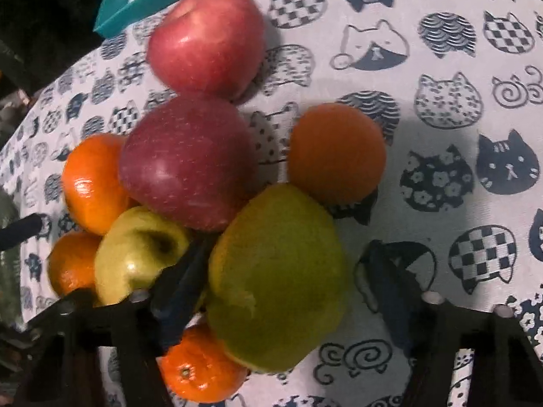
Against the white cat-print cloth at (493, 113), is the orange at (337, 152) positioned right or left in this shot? left
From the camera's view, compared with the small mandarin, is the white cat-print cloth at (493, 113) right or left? right
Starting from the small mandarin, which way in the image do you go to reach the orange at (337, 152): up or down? up
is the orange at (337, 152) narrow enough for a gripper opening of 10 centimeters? yes
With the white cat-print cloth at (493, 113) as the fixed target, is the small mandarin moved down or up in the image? up
